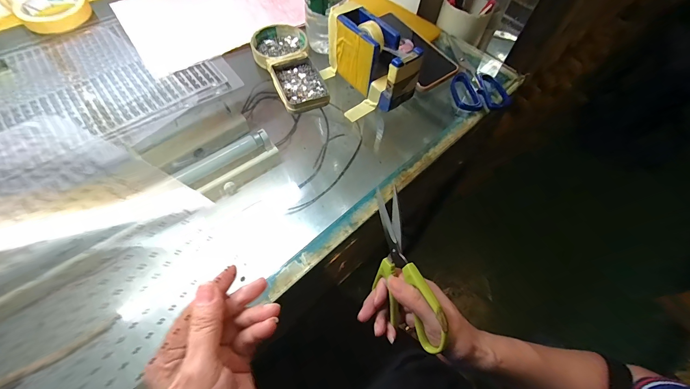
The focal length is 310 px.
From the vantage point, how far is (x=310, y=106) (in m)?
0.411

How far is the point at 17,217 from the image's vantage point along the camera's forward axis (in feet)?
0.710

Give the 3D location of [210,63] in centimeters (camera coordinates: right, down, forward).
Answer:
(-19.8, -19.2, 45.4)

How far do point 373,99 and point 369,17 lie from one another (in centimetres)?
10.2

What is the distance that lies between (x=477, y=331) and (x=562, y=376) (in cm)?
8.4

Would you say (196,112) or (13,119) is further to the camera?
(196,112)

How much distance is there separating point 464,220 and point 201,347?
1.078 meters

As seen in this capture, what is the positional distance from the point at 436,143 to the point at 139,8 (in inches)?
20.95

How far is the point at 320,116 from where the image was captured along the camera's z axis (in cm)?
63.8

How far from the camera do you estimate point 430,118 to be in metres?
0.664

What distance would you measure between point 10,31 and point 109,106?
0.264 metres

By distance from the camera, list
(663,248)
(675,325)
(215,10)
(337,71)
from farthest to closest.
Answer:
(663,248)
(675,325)
(215,10)
(337,71)

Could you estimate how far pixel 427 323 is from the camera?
283 millimetres

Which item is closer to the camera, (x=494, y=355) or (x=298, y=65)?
(x=494, y=355)

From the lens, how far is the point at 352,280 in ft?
1.542

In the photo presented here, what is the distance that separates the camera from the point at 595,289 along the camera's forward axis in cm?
105.6

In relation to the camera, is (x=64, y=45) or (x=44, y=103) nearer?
(x=44, y=103)

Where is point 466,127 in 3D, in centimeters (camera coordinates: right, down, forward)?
(16.8, -9.2, 42.6)

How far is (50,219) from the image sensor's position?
0.222m

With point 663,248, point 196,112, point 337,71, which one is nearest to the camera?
point 337,71

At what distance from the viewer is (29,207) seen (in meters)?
0.223

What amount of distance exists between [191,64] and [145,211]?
0.300 meters

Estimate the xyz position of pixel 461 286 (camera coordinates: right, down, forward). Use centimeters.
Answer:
(42.6, 33.5, 112.7)
